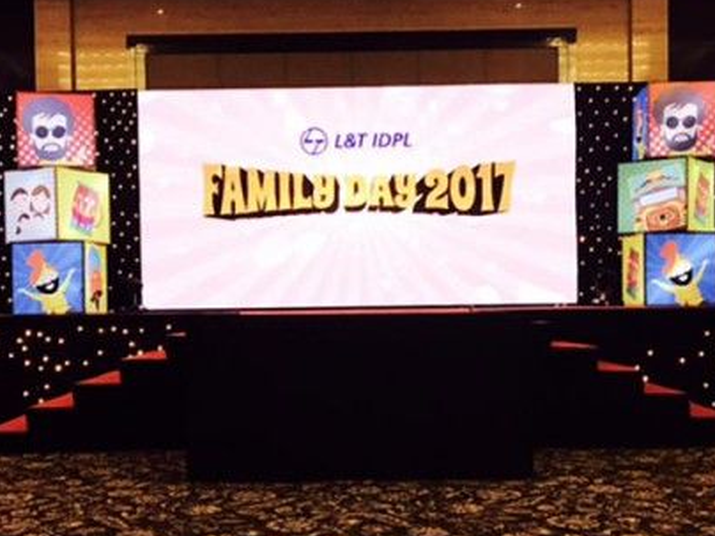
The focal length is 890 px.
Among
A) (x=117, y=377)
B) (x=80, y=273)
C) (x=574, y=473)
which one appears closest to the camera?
(x=574, y=473)

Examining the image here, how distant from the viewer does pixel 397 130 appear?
25.3 feet

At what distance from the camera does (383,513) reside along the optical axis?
304 centimetres

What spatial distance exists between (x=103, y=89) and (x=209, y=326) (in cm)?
484

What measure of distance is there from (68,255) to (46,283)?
0.94 ft

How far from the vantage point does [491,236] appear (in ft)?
25.1

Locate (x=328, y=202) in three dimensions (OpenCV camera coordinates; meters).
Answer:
(-0.25, -0.56, 7.69)

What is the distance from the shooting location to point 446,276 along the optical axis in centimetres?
768

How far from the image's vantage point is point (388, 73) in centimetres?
797

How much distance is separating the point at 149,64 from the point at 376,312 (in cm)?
515

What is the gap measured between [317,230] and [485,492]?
460 centimetres

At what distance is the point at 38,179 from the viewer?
23.1 ft

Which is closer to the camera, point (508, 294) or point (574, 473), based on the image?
point (574, 473)

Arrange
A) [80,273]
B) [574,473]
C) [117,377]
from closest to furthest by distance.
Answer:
[574,473], [117,377], [80,273]

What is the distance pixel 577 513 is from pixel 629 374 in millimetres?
1653

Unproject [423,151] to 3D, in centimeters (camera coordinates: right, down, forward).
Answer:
(57, -99, 767)

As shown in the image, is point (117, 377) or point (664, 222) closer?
point (117, 377)

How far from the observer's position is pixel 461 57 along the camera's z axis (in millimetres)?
8044

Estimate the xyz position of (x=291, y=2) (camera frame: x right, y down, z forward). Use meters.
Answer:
(-0.58, -2.32, 8.01)

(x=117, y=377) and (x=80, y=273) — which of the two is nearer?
(x=117, y=377)

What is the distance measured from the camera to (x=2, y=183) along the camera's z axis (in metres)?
7.53

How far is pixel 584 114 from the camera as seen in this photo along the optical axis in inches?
300

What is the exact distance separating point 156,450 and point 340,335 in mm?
1448
